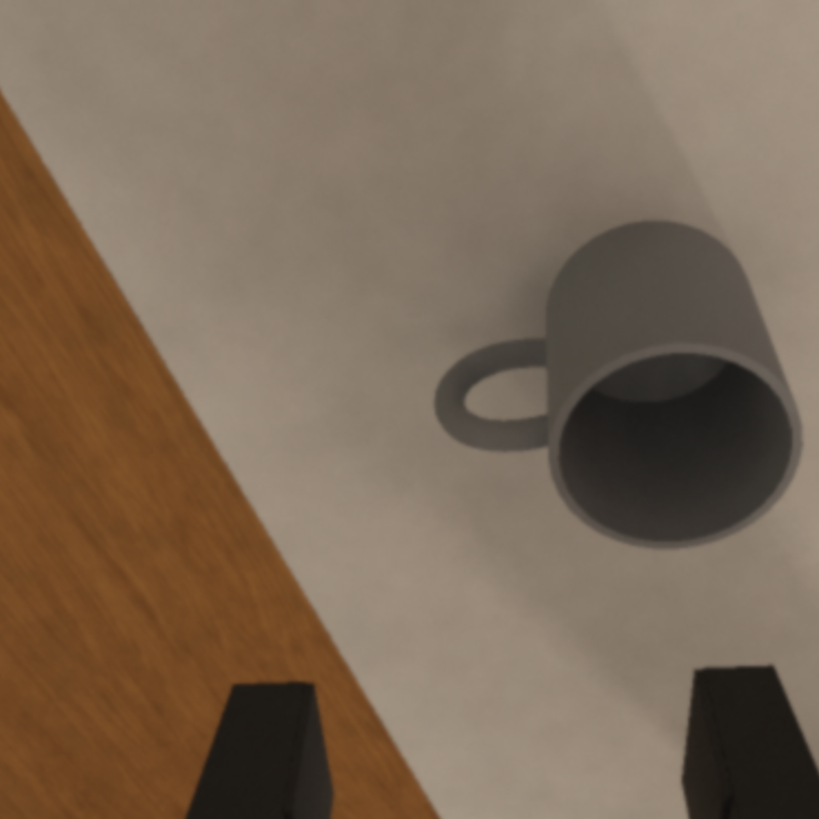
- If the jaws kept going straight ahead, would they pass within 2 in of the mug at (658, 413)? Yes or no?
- no
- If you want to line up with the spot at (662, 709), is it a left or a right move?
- right
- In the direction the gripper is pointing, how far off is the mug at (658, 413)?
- approx. 23.1 cm
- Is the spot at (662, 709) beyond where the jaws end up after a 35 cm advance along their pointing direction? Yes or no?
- no
